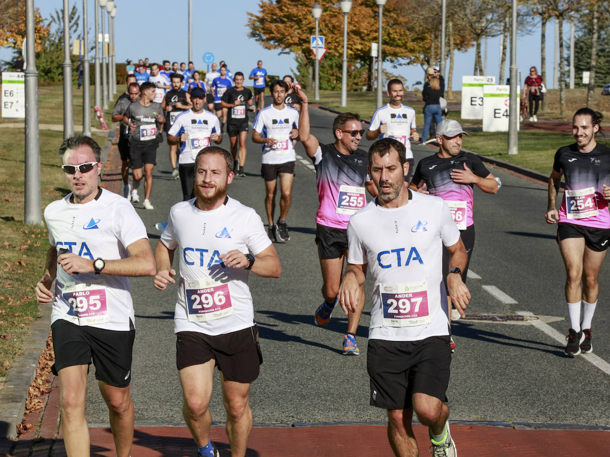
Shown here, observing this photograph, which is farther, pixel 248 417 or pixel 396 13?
pixel 396 13

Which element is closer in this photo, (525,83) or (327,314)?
(327,314)

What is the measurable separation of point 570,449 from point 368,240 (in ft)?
6.68

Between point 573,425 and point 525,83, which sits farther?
point 525,83

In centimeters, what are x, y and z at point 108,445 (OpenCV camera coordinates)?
(-125, 138, 630)

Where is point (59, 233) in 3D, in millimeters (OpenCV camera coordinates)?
(-1365, 25, 5506)

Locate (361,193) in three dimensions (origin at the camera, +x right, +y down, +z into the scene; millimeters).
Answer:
(539, -330, 9444)

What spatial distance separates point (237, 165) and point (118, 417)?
16.8 meters

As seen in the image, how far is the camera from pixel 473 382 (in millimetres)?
7970

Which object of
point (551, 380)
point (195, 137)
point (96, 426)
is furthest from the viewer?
point (195, 137)

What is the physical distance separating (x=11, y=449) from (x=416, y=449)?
2.53m

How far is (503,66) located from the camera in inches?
2011

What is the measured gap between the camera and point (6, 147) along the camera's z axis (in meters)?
27.8

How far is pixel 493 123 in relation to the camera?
32931mm

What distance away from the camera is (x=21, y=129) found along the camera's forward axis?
34.7 meters

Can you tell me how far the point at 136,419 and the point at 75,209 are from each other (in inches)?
78.0

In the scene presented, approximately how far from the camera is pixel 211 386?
568 cm

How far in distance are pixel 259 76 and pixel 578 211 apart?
110 feet

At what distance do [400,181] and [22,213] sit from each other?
466 inches

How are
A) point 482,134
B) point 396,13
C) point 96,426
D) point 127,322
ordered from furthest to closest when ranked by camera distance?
1. point 396,13
2. point 482,134
3. point 96,426
4. point 127,322

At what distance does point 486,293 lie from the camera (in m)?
11.4

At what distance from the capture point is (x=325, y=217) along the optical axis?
9358 millimetres

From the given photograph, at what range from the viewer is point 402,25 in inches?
2632
